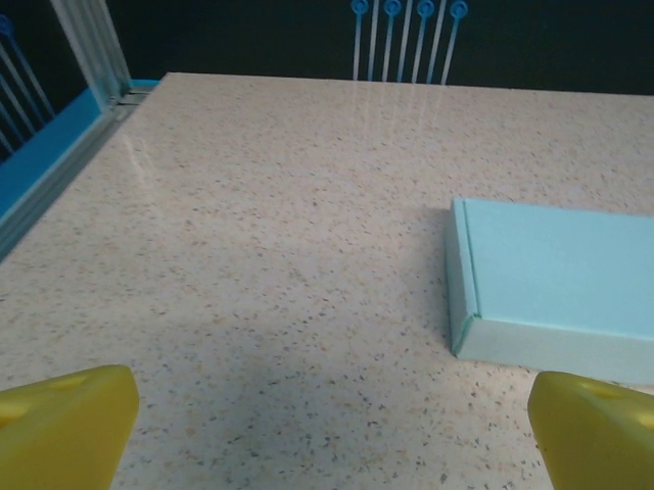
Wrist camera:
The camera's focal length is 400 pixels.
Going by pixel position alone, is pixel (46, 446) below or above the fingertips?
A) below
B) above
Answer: A
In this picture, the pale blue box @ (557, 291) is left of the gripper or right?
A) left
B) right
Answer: B
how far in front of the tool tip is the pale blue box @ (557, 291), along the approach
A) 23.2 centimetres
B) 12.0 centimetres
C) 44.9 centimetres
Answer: B
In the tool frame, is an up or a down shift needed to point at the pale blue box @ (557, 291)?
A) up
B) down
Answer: B
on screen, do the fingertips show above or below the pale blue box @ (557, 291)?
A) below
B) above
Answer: A
